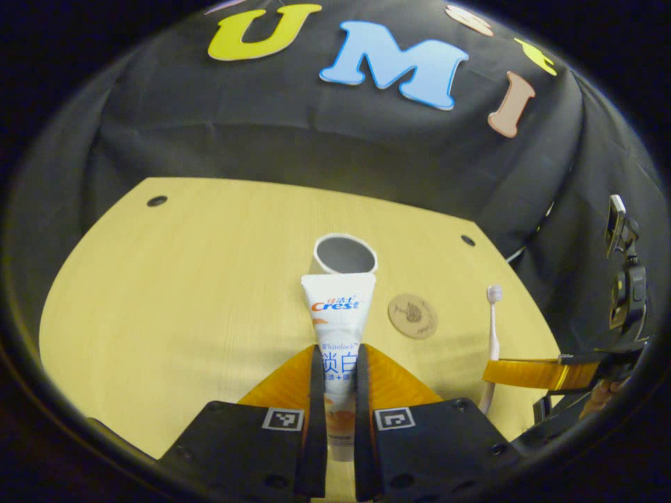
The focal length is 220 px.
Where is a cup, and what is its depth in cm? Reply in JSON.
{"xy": [343, 253], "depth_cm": 35.0}
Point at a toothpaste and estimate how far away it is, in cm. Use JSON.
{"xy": [338, 328], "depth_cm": 12.6}
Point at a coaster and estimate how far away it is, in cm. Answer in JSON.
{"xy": [412, 316], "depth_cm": 36.0}
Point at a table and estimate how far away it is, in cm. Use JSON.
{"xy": [172, 293], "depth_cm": 27.2}
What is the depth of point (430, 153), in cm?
55.1
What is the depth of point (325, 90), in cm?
41.5
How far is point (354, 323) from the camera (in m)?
0.127
